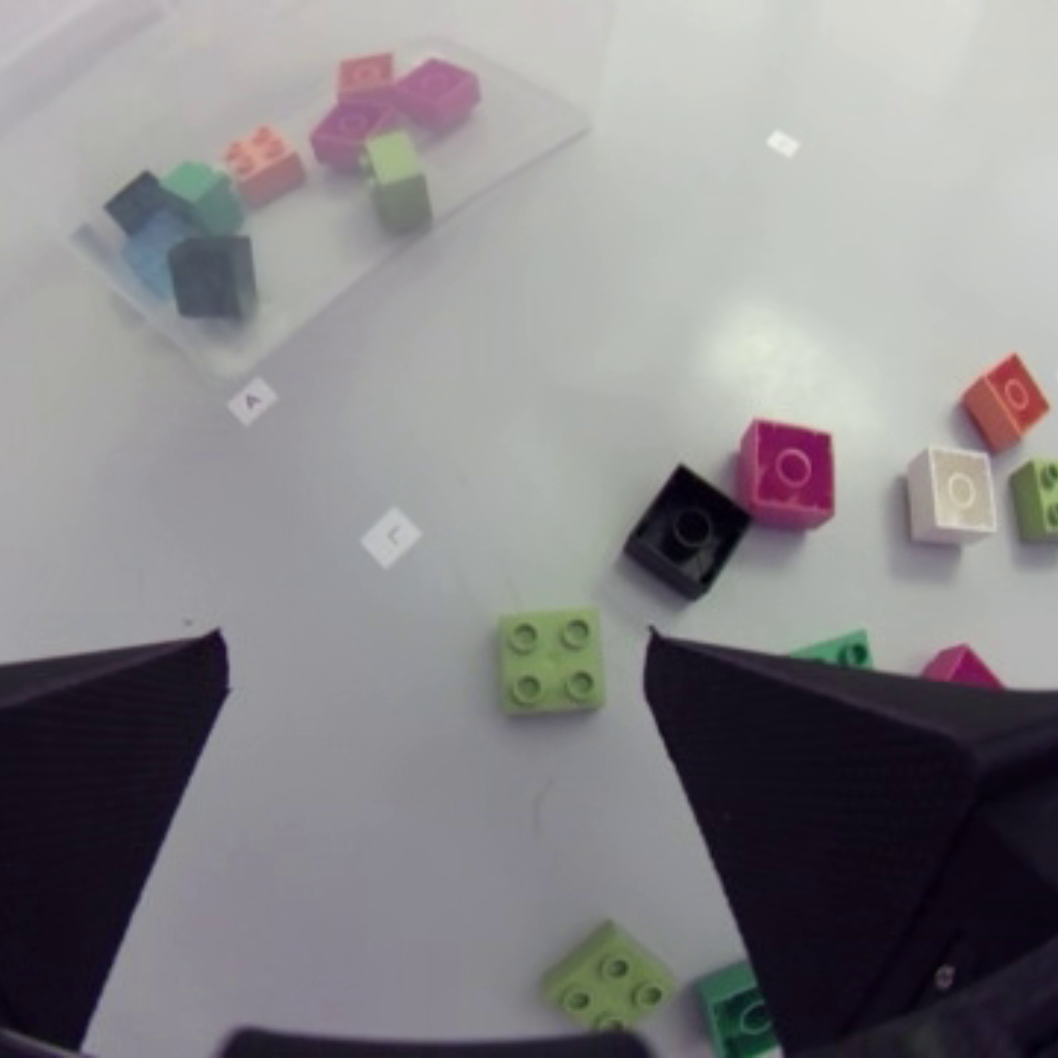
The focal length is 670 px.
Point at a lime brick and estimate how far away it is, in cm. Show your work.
Position in the image: (548, 659)
Opposite edges: (547, 611), (553, 711)
Apparent span = √((553 − 547)² + (711 − 611)²) = 100 px
Real span ≈ 3.1 cm
Distance = focal length × real span / apparent span = 670 × 3.1 / 100 = 20.8 cm
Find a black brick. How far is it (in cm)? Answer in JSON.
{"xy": [689, 530], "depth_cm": 21.0}
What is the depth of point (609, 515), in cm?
23.0
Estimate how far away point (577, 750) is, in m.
0.20
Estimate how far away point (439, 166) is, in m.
0.25
